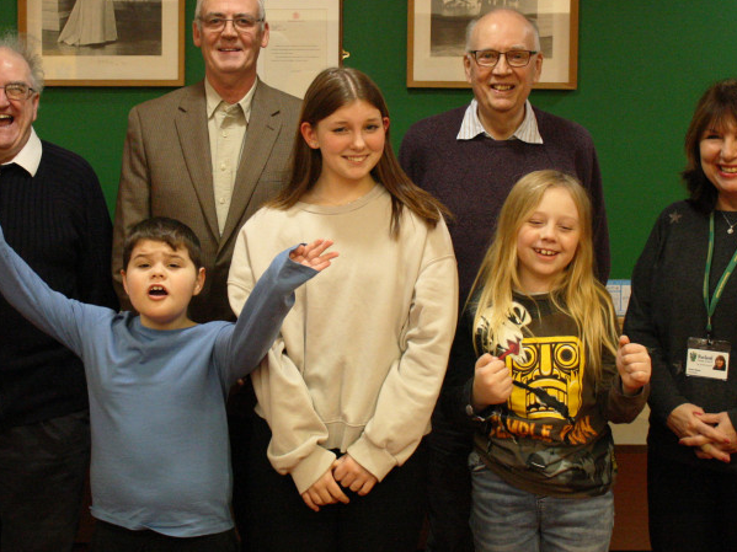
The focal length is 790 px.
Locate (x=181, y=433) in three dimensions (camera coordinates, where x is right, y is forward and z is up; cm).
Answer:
(-42, 176, -36)

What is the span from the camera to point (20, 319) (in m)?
1.98

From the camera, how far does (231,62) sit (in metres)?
2.19

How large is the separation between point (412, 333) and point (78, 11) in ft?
6.70

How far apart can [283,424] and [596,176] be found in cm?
125

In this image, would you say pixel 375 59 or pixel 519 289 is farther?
pixel 375 59

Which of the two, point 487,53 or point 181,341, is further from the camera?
point 487,53

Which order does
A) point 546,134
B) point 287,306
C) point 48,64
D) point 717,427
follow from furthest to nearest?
1. point 48,64
2. point 546,134
3. point 717,427
4. point 287,306

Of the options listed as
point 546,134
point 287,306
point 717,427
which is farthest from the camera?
point 546,134

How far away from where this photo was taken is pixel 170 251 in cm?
179

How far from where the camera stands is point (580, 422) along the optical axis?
1.92 metres

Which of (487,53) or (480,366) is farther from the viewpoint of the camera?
(487,53)

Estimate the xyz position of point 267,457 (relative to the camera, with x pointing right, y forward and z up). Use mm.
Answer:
(-233, 1806, -418)

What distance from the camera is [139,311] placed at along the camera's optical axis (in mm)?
1808

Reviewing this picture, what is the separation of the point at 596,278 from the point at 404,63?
1382 millimetres

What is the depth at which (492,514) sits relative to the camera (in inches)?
76.6

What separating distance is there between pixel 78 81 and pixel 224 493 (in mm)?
1918

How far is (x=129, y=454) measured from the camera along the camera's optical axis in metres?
1.75

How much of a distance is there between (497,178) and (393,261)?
544mm

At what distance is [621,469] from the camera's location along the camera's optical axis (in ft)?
9.73

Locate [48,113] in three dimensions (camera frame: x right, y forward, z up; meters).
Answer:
(-1.28, 3.03, 0.65)

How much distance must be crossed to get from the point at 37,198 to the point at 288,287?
2.85 feet

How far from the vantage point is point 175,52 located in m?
3.01
